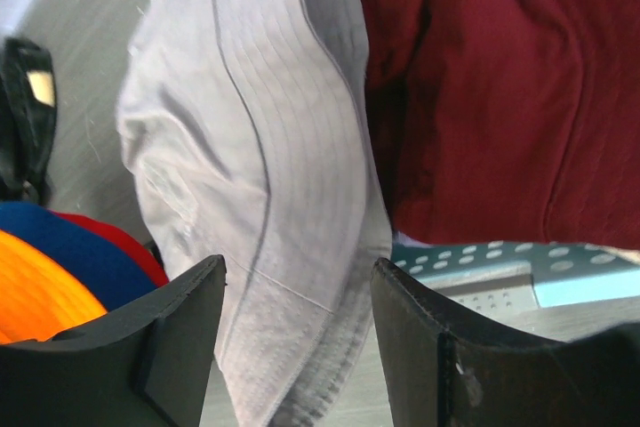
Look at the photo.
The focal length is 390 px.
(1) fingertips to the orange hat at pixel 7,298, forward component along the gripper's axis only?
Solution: About 1in.
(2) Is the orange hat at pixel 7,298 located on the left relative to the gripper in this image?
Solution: Yes.
